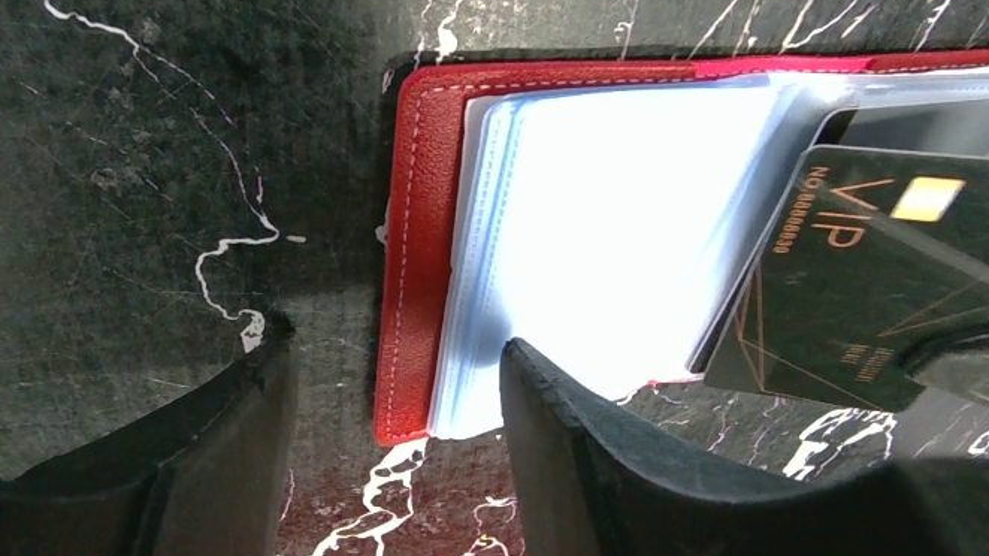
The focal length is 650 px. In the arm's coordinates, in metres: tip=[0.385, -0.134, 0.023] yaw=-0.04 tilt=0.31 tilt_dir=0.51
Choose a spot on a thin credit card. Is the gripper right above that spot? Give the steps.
Thin credit card: pixel (909, 242)
Spot straight below the gripper: (394, 343)
Gap right in the image ≈ 0.112 m
Gap up in the image ≈ 0.025 m
Image right, in the arm's axes = (cos(yaw), sin(yaw)) = (cos(-0.04), sin(-0.04)) = (0.999, -0.040)
Image up, in the arm's axes = (-sin(yaw), cos(yaw)) = (0.040, 0.999)
Move = gap right × image right + gap up × image up = 0.112 × (0.999, -0.040) + 0.025 × (0.040, 0.999) = (0.113, 0.020) m
Target = tip + move = (0.385, -0.134) + (0.113, 0.020) = (0.498, -0.114) m
Length of the move = √(0.113² + 0.020²) = 0.115 m
Lined up (within 0.02 m)? 0.115 ≥ 0.02, so no
